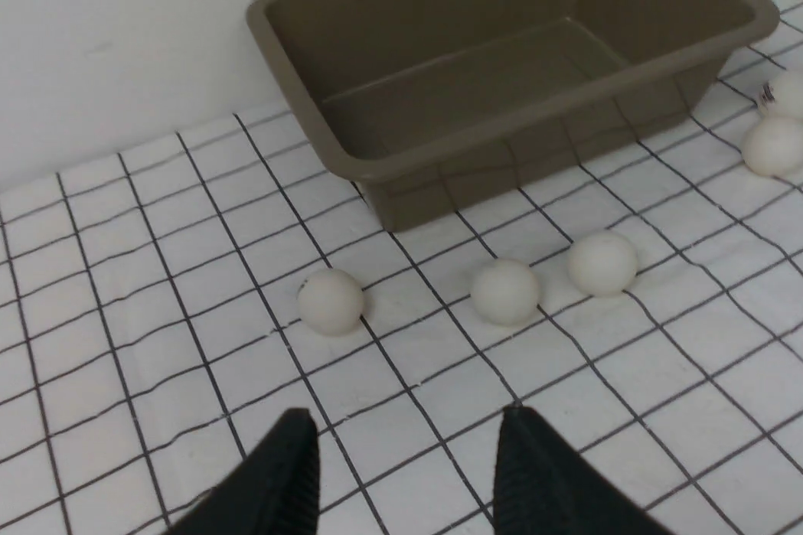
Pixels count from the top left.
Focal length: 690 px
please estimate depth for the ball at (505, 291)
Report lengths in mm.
About 390 mm
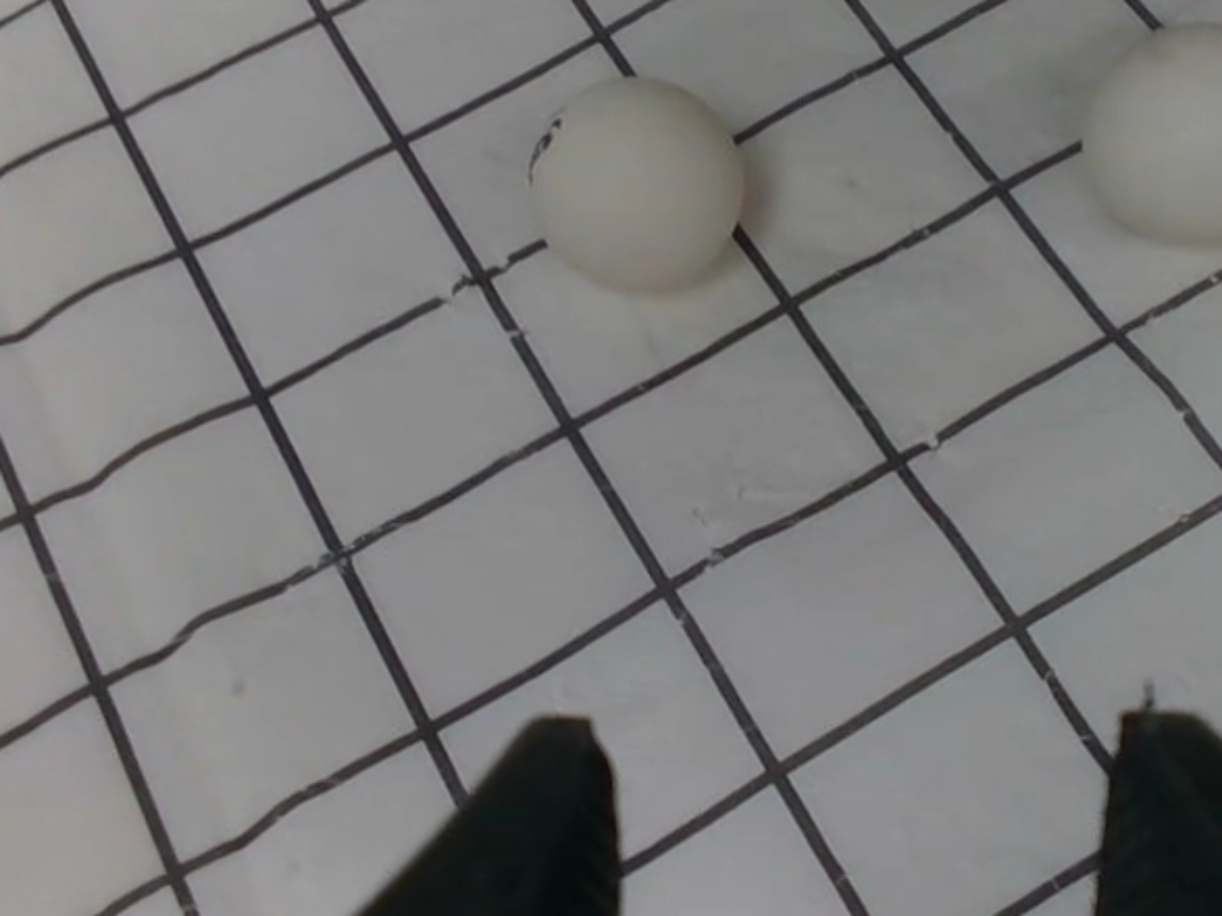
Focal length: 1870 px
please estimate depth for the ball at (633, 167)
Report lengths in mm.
About 336 mm
